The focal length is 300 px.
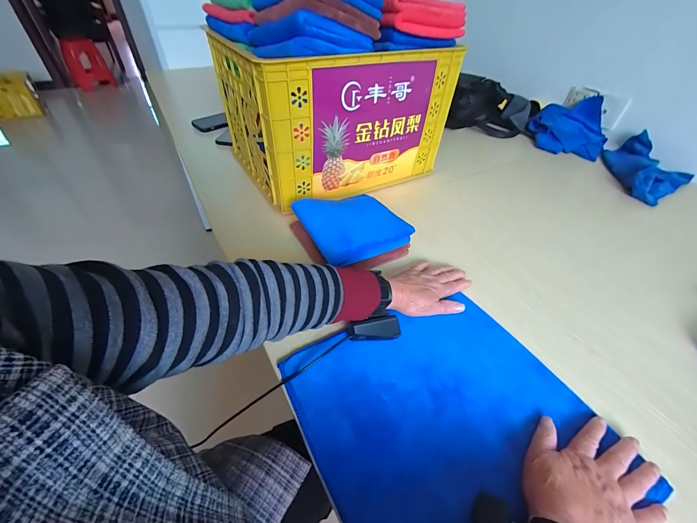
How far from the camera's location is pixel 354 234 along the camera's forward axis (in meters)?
0.53

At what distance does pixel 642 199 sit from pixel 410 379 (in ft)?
2.97

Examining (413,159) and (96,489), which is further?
(413,159)

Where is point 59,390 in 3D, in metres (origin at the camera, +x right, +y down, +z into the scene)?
(-0.148, 0.066, 0.155)

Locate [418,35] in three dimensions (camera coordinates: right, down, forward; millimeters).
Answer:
(148, -477, 642)

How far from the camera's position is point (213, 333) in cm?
26.6

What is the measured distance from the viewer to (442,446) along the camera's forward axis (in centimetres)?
33.6

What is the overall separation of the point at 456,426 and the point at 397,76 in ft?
2.09

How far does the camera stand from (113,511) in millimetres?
161

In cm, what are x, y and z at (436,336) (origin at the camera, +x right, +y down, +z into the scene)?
(12.9, 11.1, 44.4)

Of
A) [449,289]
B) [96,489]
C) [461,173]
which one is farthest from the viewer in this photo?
[461,173]

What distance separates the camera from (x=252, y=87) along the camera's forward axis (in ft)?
1.85

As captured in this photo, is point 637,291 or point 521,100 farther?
point 521,100

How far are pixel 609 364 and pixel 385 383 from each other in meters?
0.33

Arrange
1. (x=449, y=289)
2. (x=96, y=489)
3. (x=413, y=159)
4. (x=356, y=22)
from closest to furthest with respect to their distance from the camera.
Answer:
(x=96, y=489) → (x=449, y=289) → (x=356, y=22) → (x=413, y=159)

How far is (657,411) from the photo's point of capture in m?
0.40

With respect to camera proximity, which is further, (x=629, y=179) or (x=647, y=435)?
(x=629, y=179)

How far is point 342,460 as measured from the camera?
1.080 ft

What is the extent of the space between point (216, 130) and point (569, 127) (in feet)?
4.15

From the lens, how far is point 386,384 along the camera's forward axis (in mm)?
385

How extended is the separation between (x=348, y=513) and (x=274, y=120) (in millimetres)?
572

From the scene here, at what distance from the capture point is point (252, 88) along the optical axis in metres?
0.56

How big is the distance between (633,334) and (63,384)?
697mm
